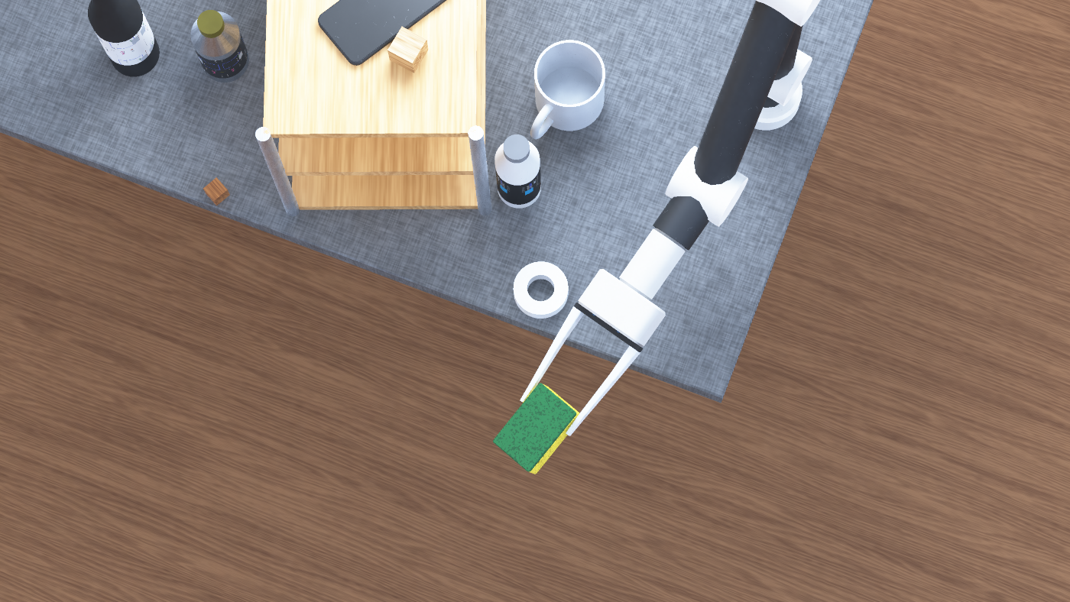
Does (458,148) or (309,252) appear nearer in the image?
(458,148)

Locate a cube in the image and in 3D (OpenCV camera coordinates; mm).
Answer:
(407, 50), at (-136, -268, 2535)

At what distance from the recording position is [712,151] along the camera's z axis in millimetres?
2590

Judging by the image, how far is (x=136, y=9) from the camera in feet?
8.961

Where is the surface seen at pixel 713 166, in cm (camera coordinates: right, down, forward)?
(19.5, -14.7, 260.1)

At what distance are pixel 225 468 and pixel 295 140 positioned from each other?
0.955 meters

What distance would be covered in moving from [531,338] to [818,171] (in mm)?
508

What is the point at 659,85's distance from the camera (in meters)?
2.852

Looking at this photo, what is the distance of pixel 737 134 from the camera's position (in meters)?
2.569

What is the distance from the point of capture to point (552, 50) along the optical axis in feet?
9.129

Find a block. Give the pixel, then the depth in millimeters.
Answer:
[216,191], 2805 millimeters

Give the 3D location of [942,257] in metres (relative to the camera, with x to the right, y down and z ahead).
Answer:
(0.615, -0.065, 3.582)

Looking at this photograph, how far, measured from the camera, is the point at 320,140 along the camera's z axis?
2685 mm

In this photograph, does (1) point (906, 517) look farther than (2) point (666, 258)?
Yes

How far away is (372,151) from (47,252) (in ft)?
3.551

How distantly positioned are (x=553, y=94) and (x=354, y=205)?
27.5cm

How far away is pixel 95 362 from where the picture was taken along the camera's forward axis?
3560mm

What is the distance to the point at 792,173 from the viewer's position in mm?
2822

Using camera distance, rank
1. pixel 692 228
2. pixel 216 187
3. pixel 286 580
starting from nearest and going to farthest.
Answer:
pixel 692 228, pixel 216 187, pixel 286 580
